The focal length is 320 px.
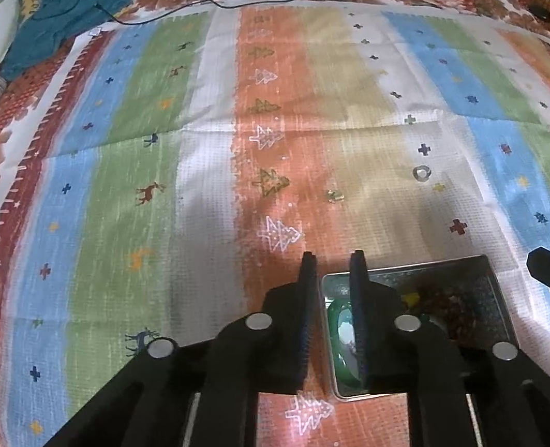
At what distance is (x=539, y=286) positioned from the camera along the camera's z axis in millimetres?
249

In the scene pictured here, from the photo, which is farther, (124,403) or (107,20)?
(107,20)

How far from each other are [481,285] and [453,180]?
159mm

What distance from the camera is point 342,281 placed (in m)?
0.225

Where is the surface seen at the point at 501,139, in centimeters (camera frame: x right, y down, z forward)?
(32.5, -11.6, 36.3)

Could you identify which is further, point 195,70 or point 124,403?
point 195,70

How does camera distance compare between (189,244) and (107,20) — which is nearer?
(189,244)

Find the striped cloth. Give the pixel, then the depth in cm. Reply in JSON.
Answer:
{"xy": [275, 133], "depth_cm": 38.2}

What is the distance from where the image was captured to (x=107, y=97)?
0.438 metres

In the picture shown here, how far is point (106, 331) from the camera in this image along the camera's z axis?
0.260m

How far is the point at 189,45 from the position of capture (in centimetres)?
49.8

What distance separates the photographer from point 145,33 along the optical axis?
54.5 cm

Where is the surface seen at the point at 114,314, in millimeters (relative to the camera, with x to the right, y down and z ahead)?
(-156, 89, 269)

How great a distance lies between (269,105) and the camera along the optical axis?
0.409m

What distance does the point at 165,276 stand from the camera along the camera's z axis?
287 millimetres

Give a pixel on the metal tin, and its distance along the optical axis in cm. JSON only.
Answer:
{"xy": [487, 274], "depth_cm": 21.3}

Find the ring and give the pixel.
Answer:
[420, 173]

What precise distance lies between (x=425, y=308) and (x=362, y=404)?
104mm

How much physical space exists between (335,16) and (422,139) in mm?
380

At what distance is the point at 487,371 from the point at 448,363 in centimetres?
1.0
